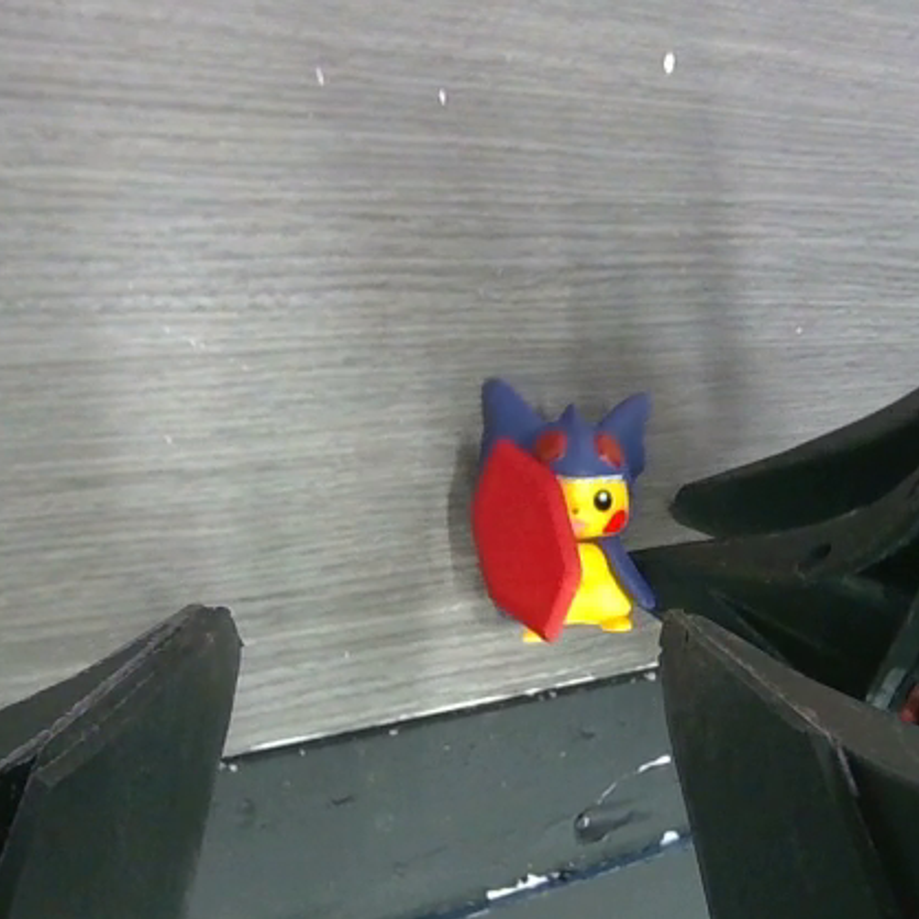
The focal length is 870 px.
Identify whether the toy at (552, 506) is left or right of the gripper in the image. Right.
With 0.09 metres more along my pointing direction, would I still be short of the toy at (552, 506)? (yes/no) No.
